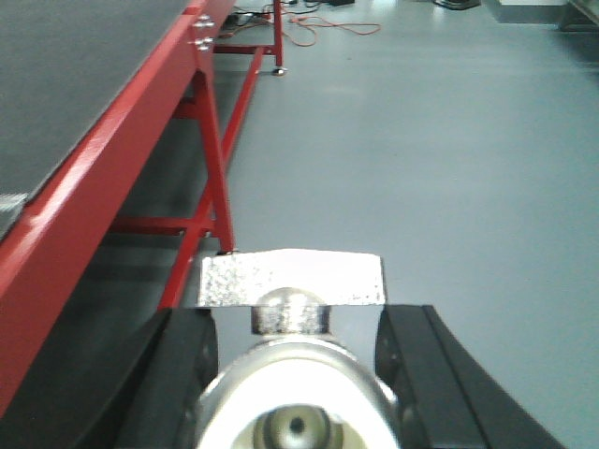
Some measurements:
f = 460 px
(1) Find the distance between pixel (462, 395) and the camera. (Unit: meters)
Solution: I'd estimate 0.09 m.
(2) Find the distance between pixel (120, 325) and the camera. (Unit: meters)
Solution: I'd estimate 1.41 m.
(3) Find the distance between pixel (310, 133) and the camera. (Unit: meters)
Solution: I'd estimate 2.11 m.
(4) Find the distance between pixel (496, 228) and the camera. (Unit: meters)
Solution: I'd estimate 1.59 m.
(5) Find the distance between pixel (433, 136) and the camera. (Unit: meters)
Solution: I'd estimate 2.07 m.
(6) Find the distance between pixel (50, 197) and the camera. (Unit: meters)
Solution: I'd estimate 0.50 m.
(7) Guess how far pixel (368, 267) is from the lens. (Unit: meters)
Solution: Roughly 0.15 m from the viewpoint.
